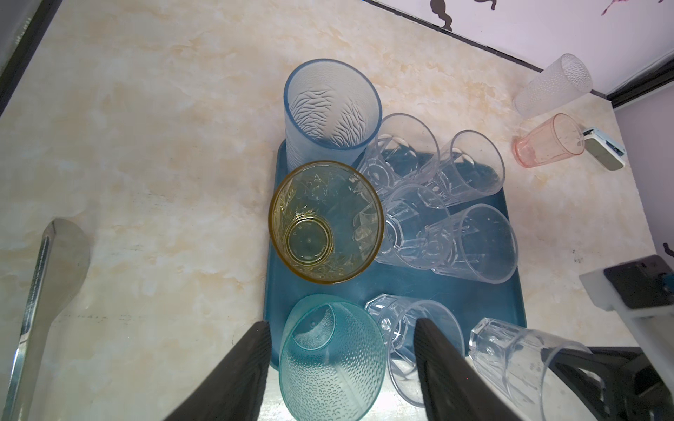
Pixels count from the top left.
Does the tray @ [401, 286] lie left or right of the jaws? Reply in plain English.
Relative to the gripper, the tray @ [401, 286] is on the right.
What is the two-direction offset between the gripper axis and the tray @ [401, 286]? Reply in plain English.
To line the gripper up with the tray @ [401, 286] in its own frame, it should move 8.5 cm right and 15.4 cm down.
